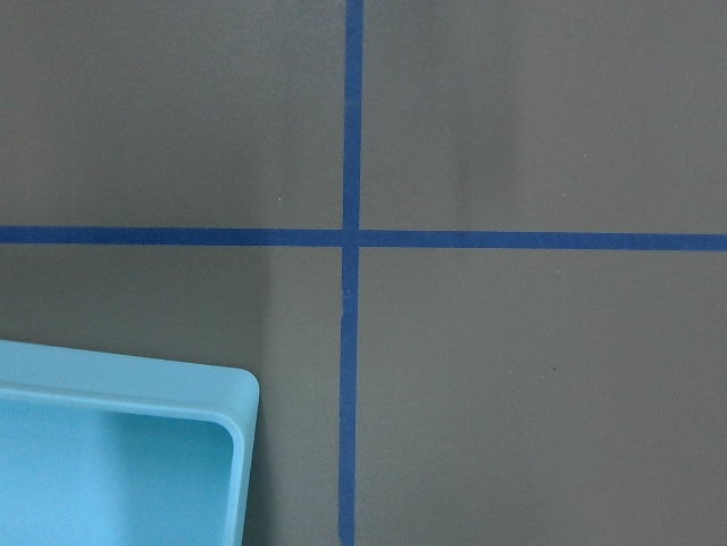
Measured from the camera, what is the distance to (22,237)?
303 mm

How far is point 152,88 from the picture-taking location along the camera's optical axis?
0.301 m

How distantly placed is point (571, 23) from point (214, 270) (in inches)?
10.07

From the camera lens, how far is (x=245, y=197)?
1.008 ft

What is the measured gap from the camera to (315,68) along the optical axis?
30.4cm

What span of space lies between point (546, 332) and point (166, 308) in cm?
22.9

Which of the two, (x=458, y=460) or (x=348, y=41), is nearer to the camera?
(x=348, y=41)

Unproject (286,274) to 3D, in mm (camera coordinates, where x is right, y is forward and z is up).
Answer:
(-46, 311, -2)

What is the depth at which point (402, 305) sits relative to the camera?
315 mm

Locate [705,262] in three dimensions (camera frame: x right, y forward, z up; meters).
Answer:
(0.210, 0.321, 0.005)

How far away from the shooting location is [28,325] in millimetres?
307

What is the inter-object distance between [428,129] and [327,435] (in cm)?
19.3

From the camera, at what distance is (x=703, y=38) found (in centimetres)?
31.1

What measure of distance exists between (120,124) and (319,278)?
0.144 meters

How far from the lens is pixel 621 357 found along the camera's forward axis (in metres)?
0.323

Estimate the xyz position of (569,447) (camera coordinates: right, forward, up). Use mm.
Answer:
(128, 326, -110)

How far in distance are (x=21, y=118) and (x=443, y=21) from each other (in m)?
0.250

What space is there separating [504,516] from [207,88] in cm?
31.5

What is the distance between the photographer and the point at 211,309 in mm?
311
